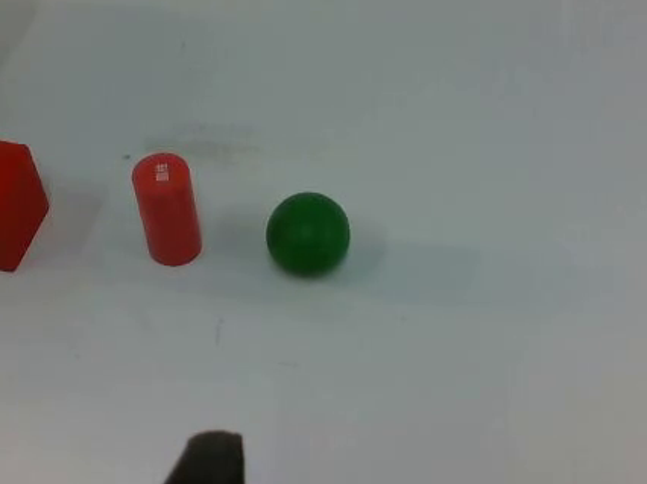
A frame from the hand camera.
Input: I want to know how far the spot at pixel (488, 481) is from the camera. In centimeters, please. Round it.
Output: 41 cm.
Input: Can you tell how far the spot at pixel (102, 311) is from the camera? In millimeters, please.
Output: 466 mm.
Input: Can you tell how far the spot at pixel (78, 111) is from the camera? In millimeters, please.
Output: 561 mm.
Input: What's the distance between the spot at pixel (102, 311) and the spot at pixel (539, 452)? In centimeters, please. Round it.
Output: 22 cm.
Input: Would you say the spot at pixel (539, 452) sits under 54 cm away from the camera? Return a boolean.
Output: True
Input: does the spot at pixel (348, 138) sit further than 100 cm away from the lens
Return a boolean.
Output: False
